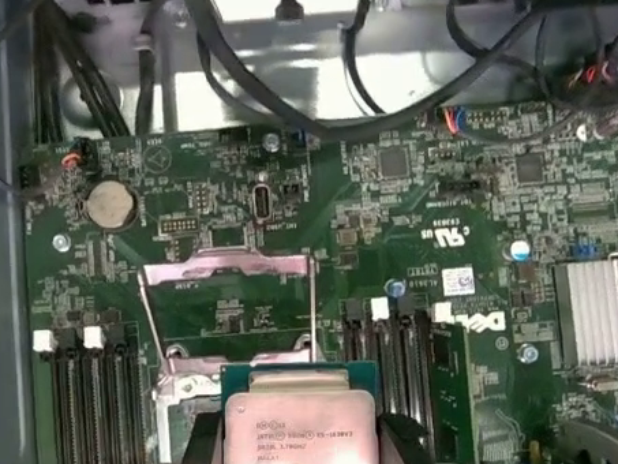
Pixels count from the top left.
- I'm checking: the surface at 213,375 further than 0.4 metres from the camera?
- No.
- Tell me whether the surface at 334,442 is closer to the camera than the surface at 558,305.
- Yes.
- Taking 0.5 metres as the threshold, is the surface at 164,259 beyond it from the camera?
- No.
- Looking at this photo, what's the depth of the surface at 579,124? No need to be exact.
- 0.24 metres.
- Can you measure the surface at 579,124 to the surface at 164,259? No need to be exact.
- 0.19 metres.
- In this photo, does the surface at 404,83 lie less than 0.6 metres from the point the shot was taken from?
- Yes.
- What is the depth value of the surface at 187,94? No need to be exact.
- 0.25 metres.
